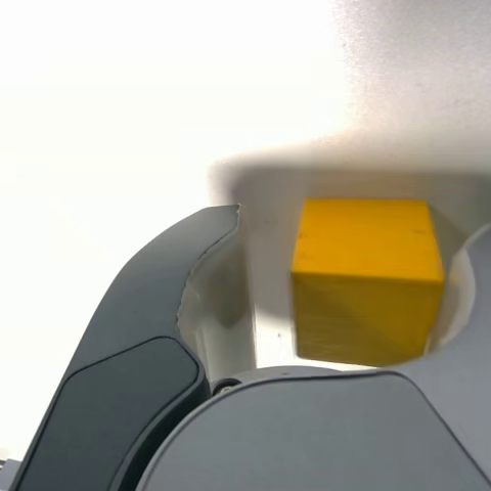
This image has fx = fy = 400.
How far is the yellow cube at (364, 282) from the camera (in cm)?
9.9
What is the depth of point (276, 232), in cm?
15.3
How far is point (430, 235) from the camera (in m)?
0.112
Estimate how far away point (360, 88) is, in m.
0.113
